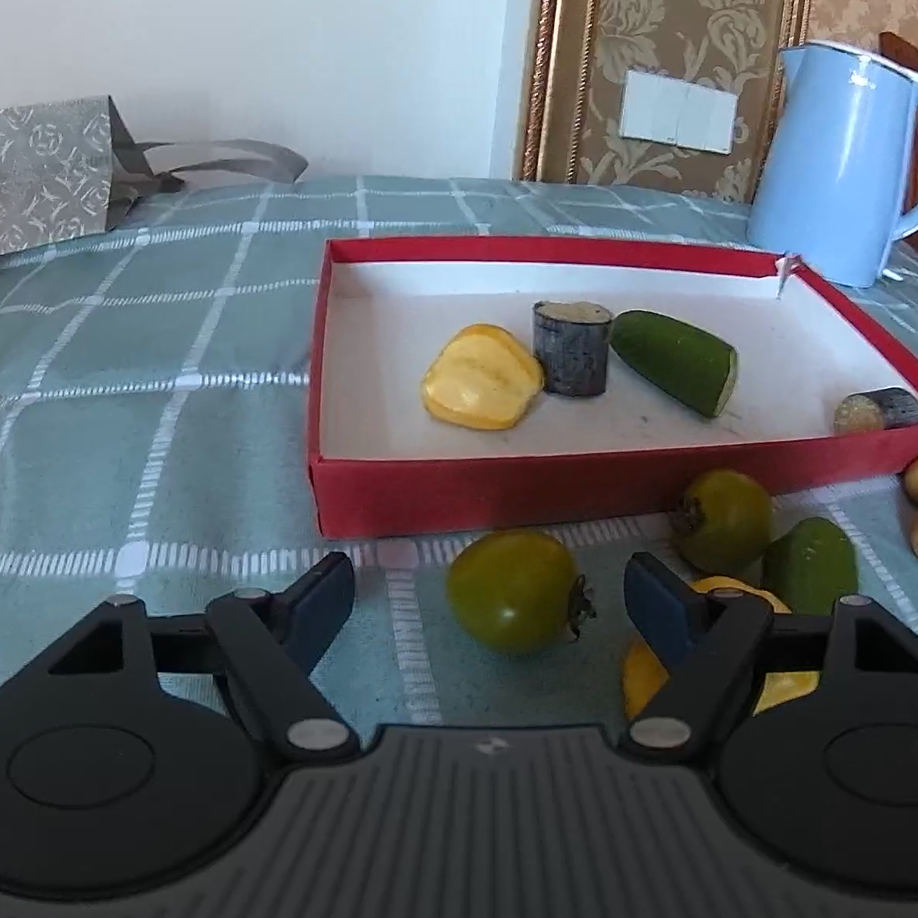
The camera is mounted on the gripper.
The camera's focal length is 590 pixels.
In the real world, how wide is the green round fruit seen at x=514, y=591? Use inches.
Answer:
It measures about 1.4in.
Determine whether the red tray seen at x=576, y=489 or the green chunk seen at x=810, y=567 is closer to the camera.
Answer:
The green chunk is closer to the camera.
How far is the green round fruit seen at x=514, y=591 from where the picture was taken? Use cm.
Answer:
I'd estimate 14.4cm.
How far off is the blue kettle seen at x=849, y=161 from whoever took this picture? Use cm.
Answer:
Maybe 43.6cm.
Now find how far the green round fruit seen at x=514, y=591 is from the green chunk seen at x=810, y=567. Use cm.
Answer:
That's roughly 9.2cm.
